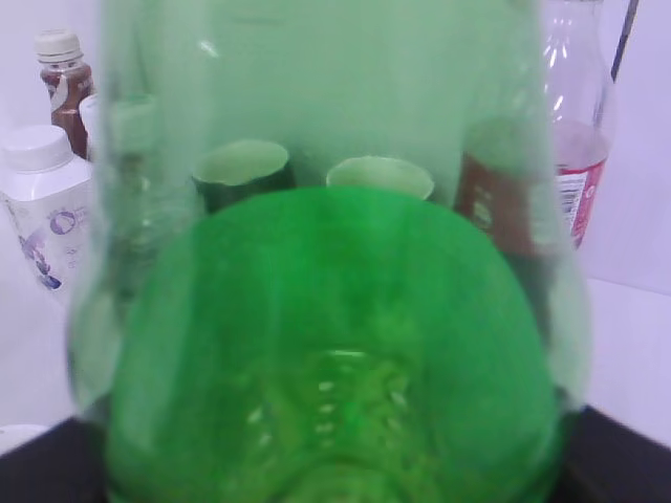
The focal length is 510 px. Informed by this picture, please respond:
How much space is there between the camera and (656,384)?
0.336m

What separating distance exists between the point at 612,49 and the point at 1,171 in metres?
0.399

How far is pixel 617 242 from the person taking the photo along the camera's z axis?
0.405m

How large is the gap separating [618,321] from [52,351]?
420 mm

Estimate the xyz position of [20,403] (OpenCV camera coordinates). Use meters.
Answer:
(-0.214, 0.116, 0.349)

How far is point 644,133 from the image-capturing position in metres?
0.356

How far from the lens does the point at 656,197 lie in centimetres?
37.6

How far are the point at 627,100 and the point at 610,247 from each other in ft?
0.390

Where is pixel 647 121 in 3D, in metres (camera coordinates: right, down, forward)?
(0.210, -0.076, 0.352)

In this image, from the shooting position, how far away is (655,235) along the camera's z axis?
389mm

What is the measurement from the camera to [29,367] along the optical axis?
376 mm

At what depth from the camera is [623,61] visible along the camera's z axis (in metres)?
0.339

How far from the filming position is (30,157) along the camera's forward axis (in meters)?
0.324

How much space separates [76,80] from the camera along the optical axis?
39.8 centimetres

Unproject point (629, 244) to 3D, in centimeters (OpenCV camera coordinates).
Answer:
(22.6, 1.0, 40.1)
